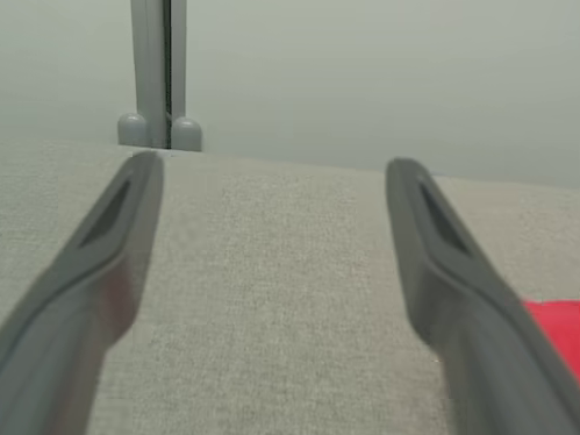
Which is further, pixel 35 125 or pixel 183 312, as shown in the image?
pixel 35 125

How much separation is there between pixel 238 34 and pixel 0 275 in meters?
0.438

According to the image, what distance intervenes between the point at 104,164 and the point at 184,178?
0.065m

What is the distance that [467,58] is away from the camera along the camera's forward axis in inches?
25.62

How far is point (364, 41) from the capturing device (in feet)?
2.121

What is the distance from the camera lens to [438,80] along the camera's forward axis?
0.670 m

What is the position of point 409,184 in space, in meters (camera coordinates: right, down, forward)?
(0.020, -0.006, 0.097)

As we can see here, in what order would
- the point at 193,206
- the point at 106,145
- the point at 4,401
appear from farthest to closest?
1. the point at 106,145
2. the point at 193,206
3. the point at 4,401

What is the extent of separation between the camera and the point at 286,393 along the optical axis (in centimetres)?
26.7

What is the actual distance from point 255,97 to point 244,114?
30 mm

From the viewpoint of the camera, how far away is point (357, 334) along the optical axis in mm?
298

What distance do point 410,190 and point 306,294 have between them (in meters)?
0.227

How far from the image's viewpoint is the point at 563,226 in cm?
40.9

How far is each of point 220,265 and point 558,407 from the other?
27.3 cm

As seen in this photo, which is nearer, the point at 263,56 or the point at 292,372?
the point at 292,372

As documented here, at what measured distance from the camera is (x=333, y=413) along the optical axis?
261 mm

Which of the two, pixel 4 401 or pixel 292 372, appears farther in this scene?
pixel 292 372

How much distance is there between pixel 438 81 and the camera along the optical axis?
67.0cm

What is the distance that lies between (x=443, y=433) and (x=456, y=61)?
49.7 cm

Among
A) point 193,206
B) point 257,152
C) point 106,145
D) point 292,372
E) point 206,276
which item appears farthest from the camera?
point 257,152

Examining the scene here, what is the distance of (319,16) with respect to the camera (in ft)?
2.076

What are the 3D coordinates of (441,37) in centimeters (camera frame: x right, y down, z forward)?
(17.4, -20.7, 63.7)

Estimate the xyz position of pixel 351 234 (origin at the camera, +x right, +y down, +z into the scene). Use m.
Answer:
(0.039, 0.010, 0.369)
